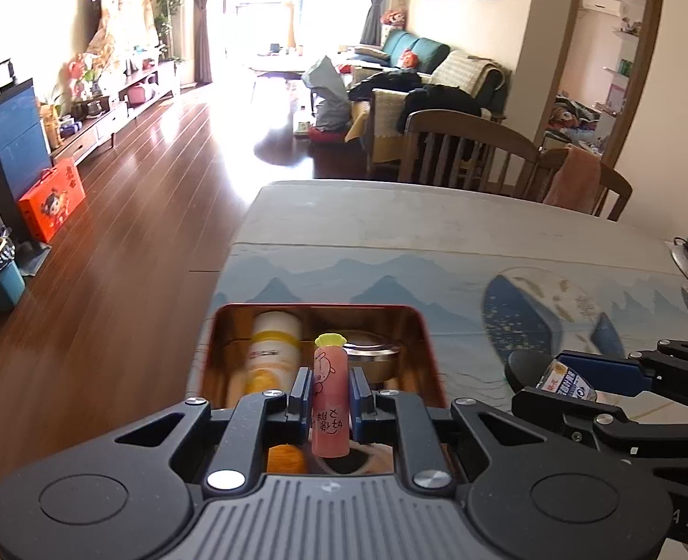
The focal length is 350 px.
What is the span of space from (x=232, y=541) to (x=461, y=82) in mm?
2376

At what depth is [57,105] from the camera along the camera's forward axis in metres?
1.66

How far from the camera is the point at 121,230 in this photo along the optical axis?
5.216ft

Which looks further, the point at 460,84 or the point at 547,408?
the point at 460,84

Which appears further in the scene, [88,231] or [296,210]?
[88,231]

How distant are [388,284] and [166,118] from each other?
3.41 m

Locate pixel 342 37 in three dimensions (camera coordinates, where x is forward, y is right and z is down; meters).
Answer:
(3.829, 0.015, -3.176)

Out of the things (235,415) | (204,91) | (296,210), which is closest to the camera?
(235,415)

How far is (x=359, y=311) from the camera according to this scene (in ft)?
1.03

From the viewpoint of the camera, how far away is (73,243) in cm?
147.7

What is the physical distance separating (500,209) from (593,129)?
3.36 meters

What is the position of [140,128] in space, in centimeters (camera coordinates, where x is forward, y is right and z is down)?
(265.8, -186.8, -143.5)

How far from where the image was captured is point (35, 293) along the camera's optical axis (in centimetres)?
120.3

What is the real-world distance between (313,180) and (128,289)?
3.790 ft

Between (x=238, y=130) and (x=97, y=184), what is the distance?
1.25m

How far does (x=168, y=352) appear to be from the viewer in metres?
1.13

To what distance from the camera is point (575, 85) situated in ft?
11.45

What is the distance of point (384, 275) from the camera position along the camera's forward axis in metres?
0.43

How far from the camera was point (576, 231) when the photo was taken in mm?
592

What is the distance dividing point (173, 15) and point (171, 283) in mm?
3654

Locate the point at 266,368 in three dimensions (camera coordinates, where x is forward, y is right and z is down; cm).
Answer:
(26.0, -6.0, 6.8)

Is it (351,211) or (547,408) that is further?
(351,211)

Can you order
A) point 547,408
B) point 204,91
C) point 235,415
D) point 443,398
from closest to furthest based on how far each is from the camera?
point 235,415 < point 547,408 < point 443,398 < point 204,91
